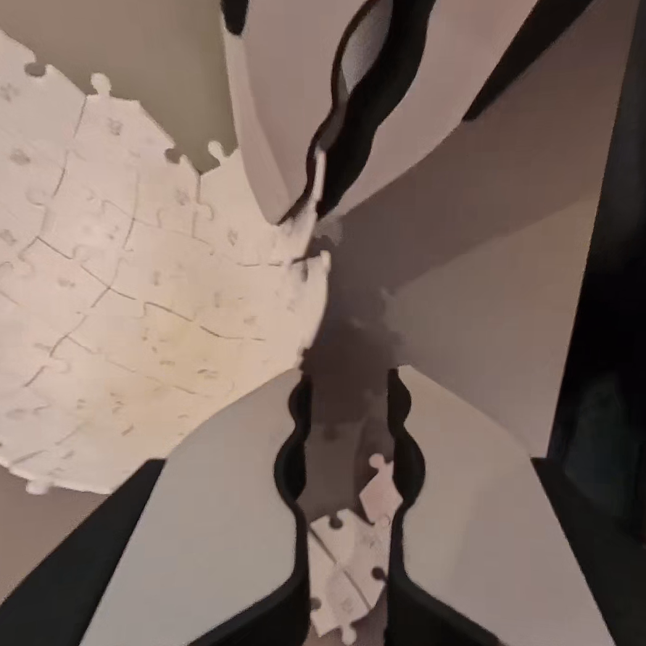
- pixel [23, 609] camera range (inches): 2.5
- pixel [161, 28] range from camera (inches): 8.7
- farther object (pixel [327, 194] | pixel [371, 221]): pixel [371, 221]
